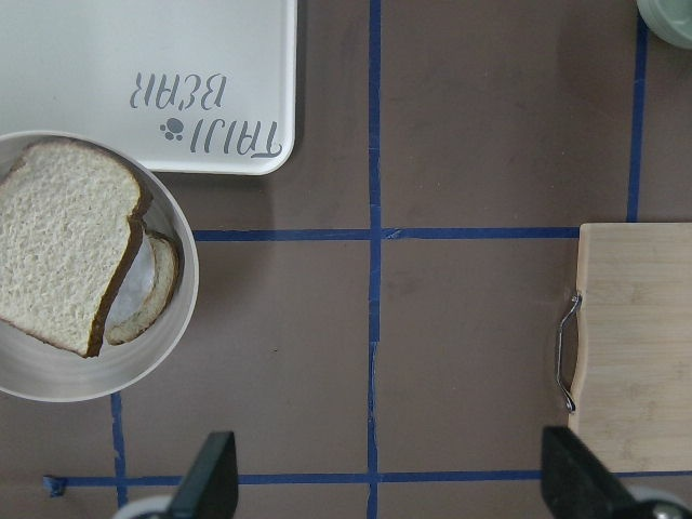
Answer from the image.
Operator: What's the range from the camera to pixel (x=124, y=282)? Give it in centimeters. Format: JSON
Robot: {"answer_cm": 43.8}
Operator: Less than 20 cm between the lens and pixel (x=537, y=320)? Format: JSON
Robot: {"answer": false}
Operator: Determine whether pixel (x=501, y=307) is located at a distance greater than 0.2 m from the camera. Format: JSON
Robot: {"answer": true}
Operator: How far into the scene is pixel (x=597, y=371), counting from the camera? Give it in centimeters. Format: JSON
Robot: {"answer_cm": 46.1}
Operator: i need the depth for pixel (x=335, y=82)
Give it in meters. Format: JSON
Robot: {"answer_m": 0.441}
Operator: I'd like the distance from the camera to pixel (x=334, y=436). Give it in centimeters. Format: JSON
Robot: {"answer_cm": 48.1}
